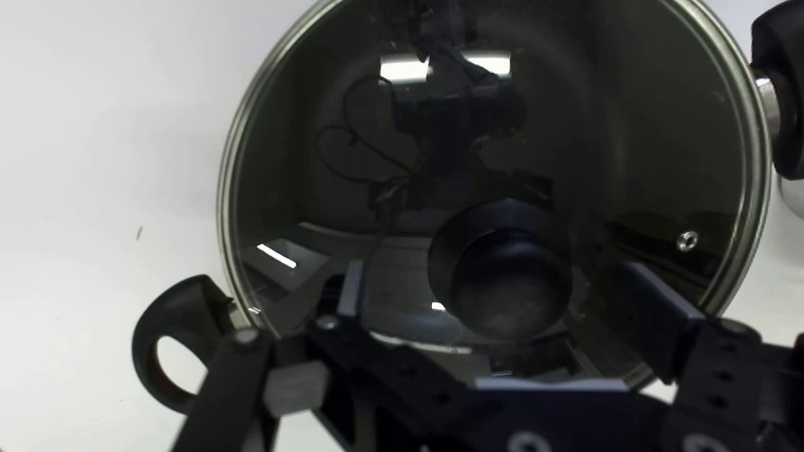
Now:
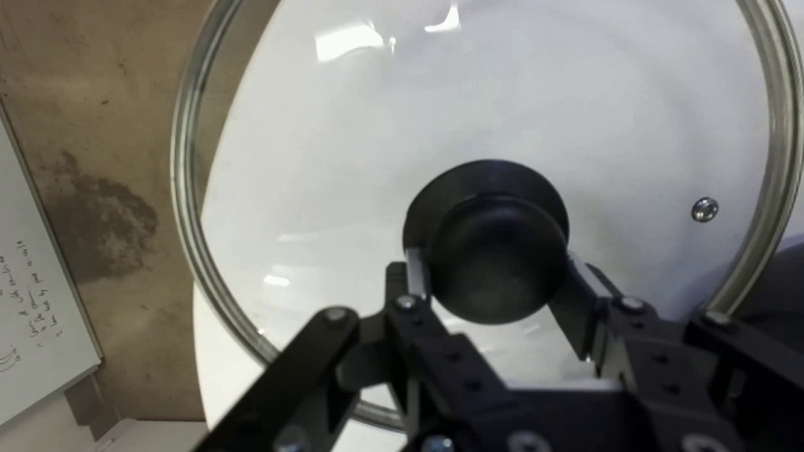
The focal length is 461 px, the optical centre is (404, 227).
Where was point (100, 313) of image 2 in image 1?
out of view
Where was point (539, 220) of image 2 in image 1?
moved
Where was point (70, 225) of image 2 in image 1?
out of view
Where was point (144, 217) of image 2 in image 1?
out of view
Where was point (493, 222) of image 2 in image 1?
moved
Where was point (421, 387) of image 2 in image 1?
on the gripper
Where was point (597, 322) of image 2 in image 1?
on the gripper
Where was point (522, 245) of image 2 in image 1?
moved
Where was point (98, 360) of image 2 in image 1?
out of view
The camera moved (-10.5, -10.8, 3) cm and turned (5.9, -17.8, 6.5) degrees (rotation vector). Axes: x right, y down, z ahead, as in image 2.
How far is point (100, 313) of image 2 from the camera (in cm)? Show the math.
Same point in image 1: out of view, so can't triangulate
Depth ≈ 144.0 cm
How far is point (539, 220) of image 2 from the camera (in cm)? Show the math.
Same point in image 1: it moved, so can't triangulate
Depth ≈ 14.6 cm
